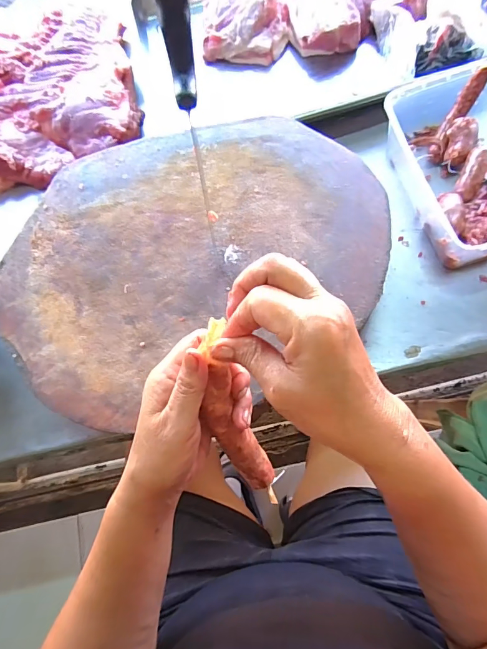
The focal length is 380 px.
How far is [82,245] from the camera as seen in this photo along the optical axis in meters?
0.477

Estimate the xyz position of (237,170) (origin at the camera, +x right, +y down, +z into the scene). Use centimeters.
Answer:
(-0.7, -19.4, 49.6)

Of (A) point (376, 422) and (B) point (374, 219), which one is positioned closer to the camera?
(A) point (376, 422)

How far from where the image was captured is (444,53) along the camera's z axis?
1.877ft

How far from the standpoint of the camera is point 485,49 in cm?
57.6

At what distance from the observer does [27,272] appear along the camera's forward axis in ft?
1.535

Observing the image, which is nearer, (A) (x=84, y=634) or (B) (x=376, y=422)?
(B) (x=376, y=422)

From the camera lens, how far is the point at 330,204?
460 millimetres

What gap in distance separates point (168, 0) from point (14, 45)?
1.986 ft

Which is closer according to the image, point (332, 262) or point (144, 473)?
point (144, 473)

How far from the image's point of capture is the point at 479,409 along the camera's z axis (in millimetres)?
571

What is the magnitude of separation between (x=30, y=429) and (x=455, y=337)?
56.8 cm

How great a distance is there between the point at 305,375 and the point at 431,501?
0.118 metres

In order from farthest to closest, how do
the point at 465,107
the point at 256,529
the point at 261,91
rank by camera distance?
the point at 261,91, the point at 465,107, the point at 256,529

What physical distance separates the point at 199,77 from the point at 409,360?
1.941ft

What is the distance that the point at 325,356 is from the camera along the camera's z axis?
0.207 m

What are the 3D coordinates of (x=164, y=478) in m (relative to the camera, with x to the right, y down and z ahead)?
(-0.054, 0.106, 0.259)

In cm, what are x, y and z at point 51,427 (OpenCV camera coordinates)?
(-25.5, 13.7, 51.1)

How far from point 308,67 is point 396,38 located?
0.465ft

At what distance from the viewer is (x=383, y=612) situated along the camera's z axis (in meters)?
0.325

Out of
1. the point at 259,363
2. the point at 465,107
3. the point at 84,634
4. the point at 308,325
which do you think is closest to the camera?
the point at 308,325

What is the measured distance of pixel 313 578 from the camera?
0.384 meters

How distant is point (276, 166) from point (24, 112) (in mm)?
436
